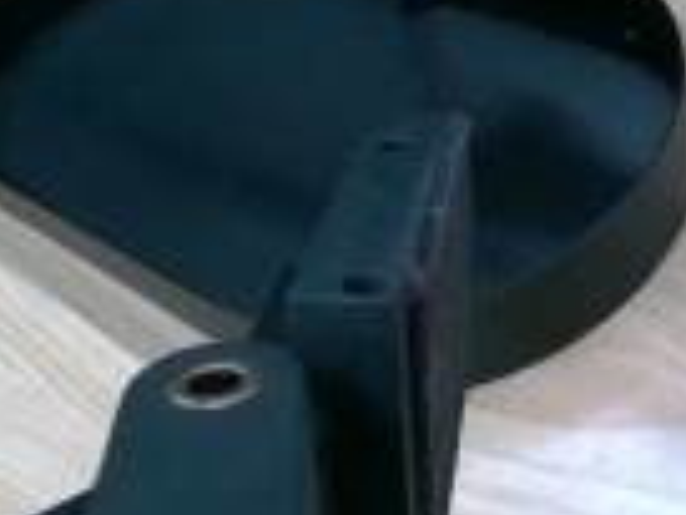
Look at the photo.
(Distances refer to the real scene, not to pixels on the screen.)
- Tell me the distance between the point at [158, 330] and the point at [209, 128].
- I get 8.4 cm.
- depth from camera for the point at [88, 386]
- I'd estimate 32.3 cm.
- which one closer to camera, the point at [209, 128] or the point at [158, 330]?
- Closer: the point at [158, 330]
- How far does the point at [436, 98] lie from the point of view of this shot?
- 34.7 cm or so.
